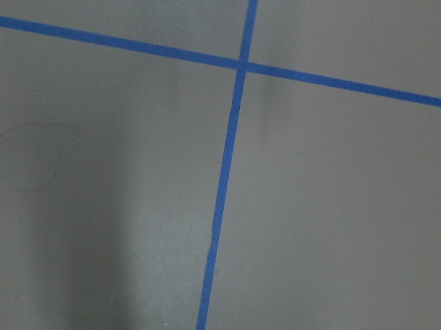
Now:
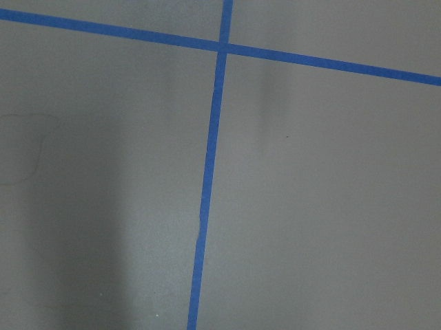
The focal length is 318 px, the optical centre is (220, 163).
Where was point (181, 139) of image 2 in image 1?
[197, 152]
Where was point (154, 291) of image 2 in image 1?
[164, 301]
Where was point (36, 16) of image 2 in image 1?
[63, 28]
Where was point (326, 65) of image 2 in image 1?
[340, 87]
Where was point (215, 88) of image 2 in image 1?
[232, 104]
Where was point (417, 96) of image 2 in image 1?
[426, 120]
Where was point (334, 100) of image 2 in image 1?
[346, 120]
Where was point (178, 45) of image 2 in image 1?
[199, 61]
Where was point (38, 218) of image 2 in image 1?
[55, 224]
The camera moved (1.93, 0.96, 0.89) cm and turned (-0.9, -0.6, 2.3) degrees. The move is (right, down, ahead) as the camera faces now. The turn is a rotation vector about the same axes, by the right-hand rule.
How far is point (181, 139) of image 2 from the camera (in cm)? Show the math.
Same point in image 1: (197, 152)
Lens distortion: small
Corrected for the turn = (197, 152) rotated by (0.9, 0.6, -2.3) degrees = (200, 148)
Disparity in x = 200 - 181 = 19 px
Pixels from centre = 200 - 220 = -20 px
Depth = (focal length × move right - pixels from centre × move ahead) / disparity = (318 × 1.93 - (-20) × 0.89) / 19 = (613.74 - (-17.8)) / 19 = 631.54 / 19 = 33.2 cm
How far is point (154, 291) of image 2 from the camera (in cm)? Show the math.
Same point in image 1: (164, 301)
Lens distortion: small
Corrected for the turn = (164, 301) rotated by (0.9, 0.6, -2.3) degrees = (173, 297)
Disparity in x = 173 - 154 = 19 px
Pixels from centre = 173 - 220 = -47 px
Depth = (focal length × move right - pixels from centre × move ahead) / disparity = (318 × 1.93 - (-47) × 0.89) / 19 = (613.74 - (-41.83)) / 19 = 655.57 / 19 = 34.5 cm
